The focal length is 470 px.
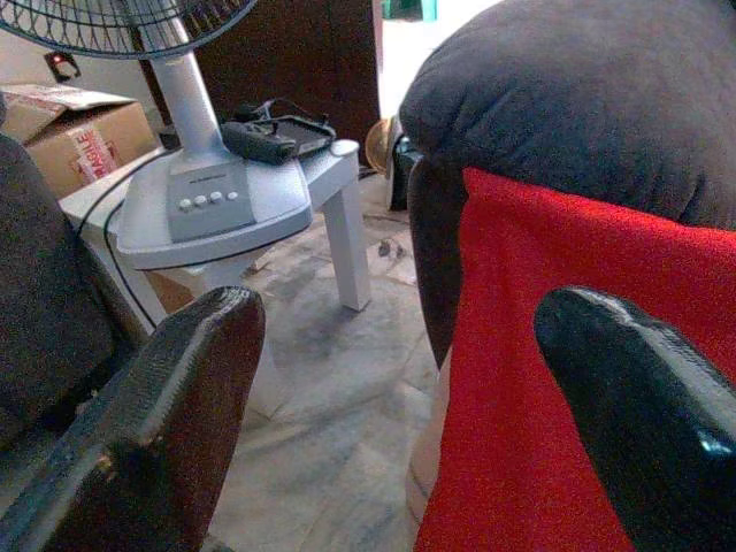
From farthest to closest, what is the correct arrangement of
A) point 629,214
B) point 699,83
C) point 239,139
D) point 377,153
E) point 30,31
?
point 377,153 → point 239,139 → point 30,31 → point 699,83 → point 629,214

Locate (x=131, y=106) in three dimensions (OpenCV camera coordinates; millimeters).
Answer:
(-427, -301, 817)

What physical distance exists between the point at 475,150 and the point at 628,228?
4.86 inches

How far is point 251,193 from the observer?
0.582m

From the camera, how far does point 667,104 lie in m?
0.316

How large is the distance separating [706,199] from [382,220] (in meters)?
0.879

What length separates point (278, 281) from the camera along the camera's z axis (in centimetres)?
104.3

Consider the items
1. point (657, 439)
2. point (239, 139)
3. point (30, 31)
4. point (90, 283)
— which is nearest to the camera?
point (657, 439)

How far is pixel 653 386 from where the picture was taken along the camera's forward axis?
6.5 centimetres

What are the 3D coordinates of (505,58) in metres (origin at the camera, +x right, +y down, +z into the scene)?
(0.099, -0.161, 0.342)

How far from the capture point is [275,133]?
2.025 ft

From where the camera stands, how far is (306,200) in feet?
1.923

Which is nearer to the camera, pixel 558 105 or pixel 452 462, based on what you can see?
pixel 558 105

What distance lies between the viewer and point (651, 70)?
0.328 metres

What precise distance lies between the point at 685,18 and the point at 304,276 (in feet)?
2.610

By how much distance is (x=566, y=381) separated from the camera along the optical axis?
0.091m

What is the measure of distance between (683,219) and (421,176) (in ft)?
0.697

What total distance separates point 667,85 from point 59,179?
83.6 centimetres

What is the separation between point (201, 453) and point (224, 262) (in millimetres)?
534

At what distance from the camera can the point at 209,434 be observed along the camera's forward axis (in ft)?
0.231

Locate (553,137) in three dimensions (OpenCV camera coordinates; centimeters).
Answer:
(12.7, -9.6, 32.3)

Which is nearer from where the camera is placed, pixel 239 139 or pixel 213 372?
pixel 213 372

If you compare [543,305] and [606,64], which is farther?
[606,64]
